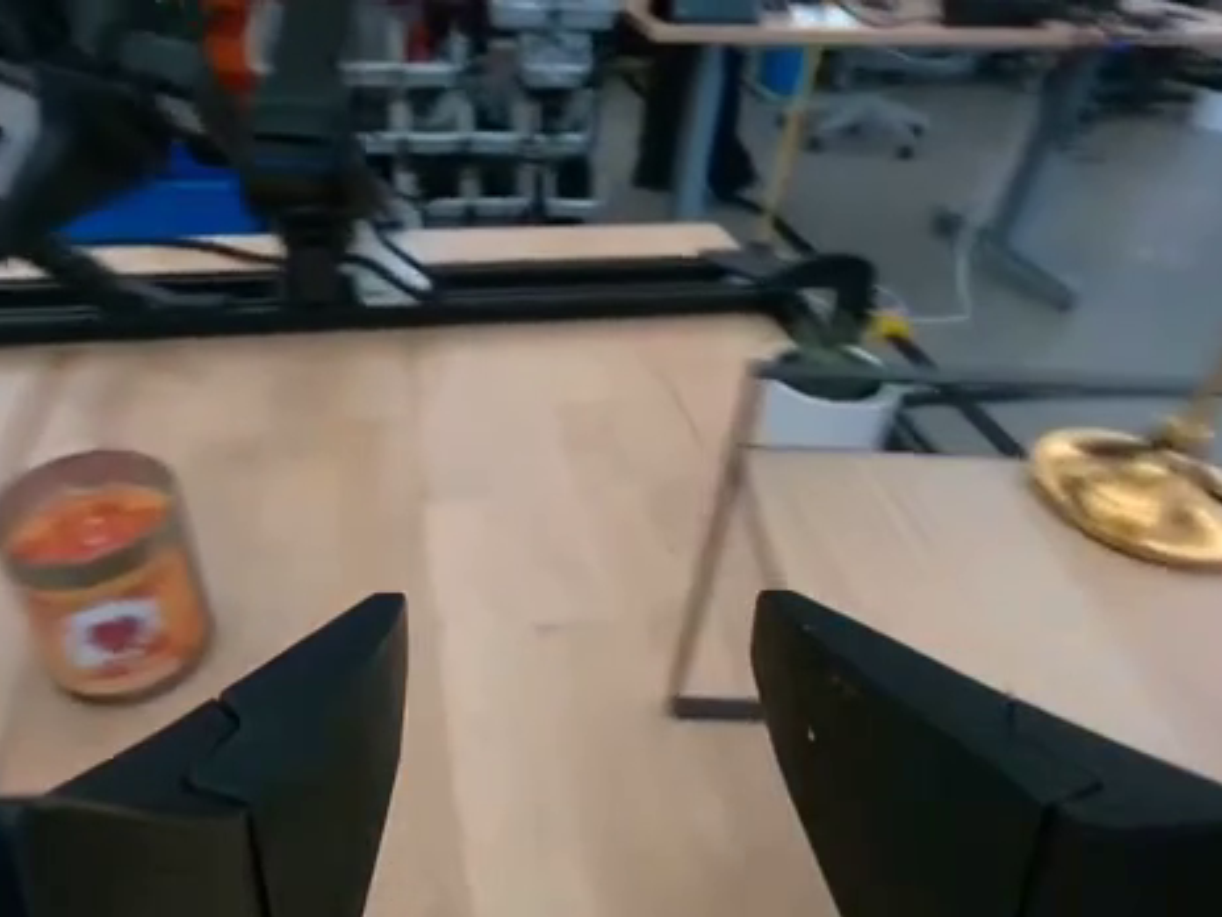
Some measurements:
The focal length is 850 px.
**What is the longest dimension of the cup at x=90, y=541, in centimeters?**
11.2

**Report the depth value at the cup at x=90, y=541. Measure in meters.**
0.358

